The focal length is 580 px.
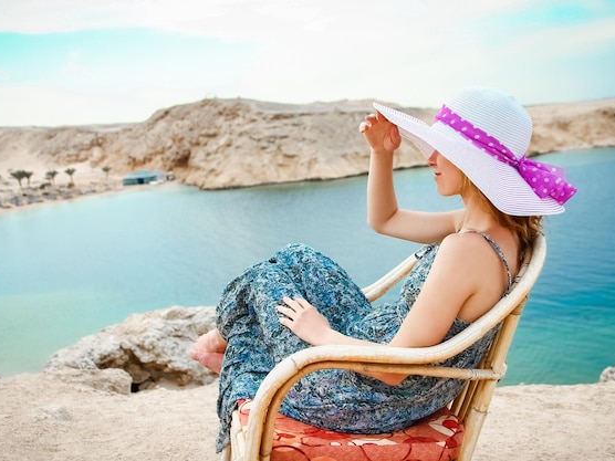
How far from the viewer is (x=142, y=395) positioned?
4.27m

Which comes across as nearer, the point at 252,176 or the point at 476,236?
the point at 476,236

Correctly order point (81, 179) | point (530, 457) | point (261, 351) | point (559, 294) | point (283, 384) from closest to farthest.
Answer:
point (283, 384) → point (261, 351) → point (530, 457) → point (559, 294) → point (81, 179)

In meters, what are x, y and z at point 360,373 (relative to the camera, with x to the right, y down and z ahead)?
(0.15, 0.40, 1.62)

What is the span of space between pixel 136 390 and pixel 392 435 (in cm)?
392

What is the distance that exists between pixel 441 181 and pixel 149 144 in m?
40.1

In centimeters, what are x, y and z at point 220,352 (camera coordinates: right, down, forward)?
(-32, 45, 215)

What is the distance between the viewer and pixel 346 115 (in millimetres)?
35256

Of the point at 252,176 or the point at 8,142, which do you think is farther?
the point at 8,142

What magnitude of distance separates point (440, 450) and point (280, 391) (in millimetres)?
508

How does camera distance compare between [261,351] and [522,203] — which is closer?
[522,203]

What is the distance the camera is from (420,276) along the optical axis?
1630 mm

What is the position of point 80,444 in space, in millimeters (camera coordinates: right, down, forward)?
(-1206, 1139, 3086)

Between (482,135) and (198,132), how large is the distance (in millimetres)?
35980

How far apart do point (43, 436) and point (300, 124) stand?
31490 millimetres

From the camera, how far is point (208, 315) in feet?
18.8

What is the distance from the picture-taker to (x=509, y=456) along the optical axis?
9.84 feet

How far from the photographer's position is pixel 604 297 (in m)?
8.61

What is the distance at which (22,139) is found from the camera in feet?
186

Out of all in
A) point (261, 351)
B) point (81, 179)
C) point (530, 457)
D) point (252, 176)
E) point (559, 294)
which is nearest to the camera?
point (261, 351)

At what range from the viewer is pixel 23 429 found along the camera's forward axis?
314cm

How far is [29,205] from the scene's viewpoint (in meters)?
29.8

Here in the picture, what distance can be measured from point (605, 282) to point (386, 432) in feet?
29.2
